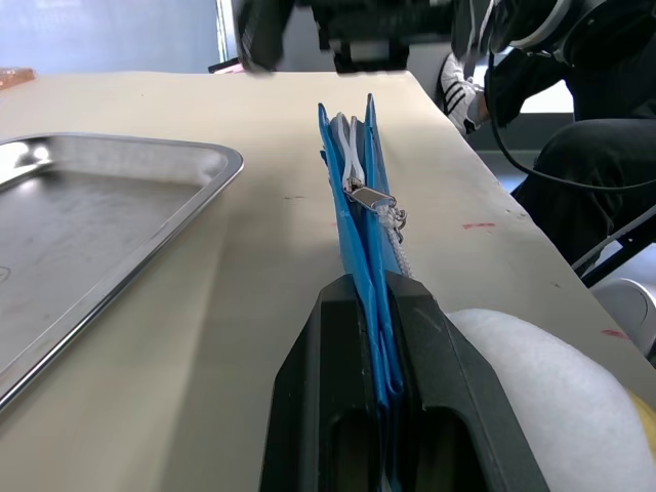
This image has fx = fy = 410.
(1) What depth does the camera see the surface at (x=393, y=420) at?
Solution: 6.3 cm.
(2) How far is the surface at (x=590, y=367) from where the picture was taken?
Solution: 8.8 cm.
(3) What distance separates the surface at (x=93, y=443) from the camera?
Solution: 13.3 cm.
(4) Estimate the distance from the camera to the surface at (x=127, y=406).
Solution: 14.4 cm.
